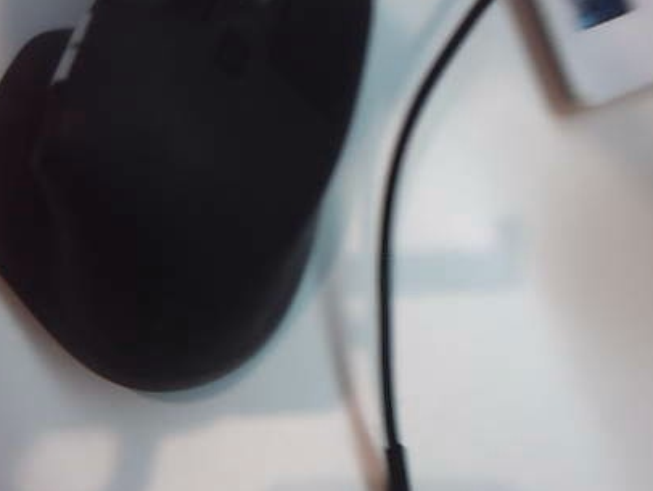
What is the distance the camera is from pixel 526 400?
0.20 metres

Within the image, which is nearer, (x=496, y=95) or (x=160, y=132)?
(x=160, y=132)

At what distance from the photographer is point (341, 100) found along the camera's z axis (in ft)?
0.58

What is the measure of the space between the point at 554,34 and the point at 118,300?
138 millimetres

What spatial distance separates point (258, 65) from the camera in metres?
0.17

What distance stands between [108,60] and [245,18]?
0.03 meters

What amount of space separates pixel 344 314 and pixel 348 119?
5.3cm

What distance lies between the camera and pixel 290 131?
170mm

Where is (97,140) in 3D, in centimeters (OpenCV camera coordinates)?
(-4.6, -2.1, 15.0)

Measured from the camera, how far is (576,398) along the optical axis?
0.21 metres

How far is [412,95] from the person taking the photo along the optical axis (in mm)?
204

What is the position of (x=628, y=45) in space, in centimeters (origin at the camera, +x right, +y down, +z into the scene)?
(8.6, -5.7, 21.0)

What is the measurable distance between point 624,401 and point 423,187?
8.6 cm

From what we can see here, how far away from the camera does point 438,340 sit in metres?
0.20

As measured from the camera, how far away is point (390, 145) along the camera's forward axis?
203 mm

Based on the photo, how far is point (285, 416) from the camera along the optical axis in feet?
0.63

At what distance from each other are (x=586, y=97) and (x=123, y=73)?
0.420 feet

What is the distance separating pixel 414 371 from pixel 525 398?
1.33 inches

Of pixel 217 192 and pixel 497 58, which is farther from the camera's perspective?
pixel 497 58

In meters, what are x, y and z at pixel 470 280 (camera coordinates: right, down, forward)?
(0.041, 0.010, 0.204)

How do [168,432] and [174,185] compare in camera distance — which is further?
[168,432]
